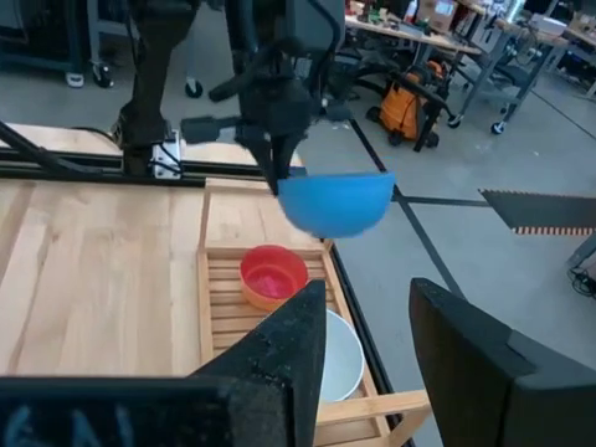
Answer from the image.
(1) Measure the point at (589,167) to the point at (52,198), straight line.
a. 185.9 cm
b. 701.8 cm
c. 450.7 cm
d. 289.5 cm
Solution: c.
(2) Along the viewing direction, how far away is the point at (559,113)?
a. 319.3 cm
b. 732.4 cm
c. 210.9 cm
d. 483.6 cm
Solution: d.
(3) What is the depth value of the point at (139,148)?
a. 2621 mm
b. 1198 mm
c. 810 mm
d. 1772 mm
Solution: c.
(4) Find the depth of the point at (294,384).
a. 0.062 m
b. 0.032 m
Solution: a.
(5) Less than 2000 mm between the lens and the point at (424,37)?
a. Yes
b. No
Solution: b.
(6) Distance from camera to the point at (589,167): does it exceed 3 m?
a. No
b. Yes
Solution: b.
